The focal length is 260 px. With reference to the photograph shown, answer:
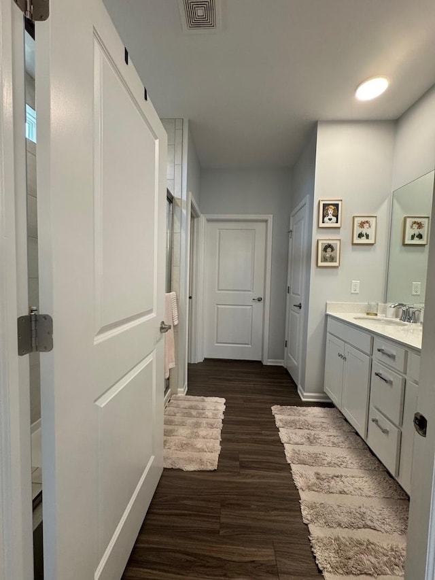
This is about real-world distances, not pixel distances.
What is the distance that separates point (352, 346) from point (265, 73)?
210 centimetres

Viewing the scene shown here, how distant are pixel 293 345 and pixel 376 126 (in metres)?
2.36

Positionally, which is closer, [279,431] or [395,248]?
[279,431]

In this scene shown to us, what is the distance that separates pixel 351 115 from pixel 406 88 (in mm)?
422

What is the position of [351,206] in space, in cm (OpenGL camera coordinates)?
(126, 79, -241)

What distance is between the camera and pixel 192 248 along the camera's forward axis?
331 cm

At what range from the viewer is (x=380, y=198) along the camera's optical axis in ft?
7.84

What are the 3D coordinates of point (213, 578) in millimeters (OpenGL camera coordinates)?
(-15, -1134, -1003)

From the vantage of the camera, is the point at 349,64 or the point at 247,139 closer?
the point at 349,64

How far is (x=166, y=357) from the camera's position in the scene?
224 cm

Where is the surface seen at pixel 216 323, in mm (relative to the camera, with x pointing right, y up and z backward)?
(-15, -481, -3691)

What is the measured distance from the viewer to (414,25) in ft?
4.75

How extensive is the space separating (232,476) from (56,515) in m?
1.19

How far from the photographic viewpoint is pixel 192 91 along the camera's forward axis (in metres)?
2.05

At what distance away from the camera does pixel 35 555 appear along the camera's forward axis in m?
0.66

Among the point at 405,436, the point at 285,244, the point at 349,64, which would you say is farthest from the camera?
the point at 285,244

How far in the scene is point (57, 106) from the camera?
56cm

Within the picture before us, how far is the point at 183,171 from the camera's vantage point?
2443mm

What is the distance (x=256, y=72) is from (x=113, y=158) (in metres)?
1.64

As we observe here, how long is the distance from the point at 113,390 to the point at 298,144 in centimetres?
303

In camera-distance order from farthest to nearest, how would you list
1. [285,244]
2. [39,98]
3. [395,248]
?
[285,244], [395,248], [39,98]

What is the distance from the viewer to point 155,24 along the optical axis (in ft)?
4.96

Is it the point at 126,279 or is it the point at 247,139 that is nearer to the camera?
the point at 126,279
